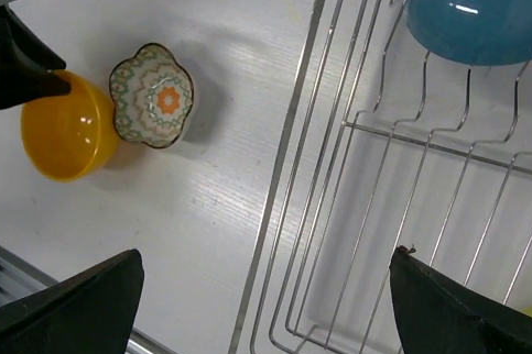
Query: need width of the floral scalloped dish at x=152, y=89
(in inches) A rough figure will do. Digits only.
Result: 3
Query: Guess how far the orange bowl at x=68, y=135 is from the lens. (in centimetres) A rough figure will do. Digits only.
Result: 47
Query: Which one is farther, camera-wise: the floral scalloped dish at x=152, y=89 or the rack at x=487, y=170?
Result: floral scalloped dish
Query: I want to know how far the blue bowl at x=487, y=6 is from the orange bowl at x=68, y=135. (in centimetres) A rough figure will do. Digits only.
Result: 42
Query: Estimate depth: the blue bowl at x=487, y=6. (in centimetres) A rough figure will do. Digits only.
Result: 24
